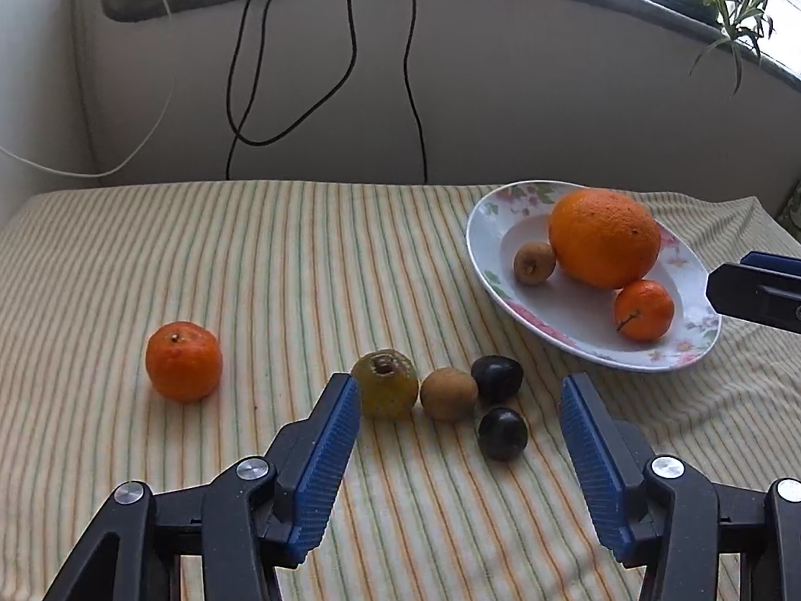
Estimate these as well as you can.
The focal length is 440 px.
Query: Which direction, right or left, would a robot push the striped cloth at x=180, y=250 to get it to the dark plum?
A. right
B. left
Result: A
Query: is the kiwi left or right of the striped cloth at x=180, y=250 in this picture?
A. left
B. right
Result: B
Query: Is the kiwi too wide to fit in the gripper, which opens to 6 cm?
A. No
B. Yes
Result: A
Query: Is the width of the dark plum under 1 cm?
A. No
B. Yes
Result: A
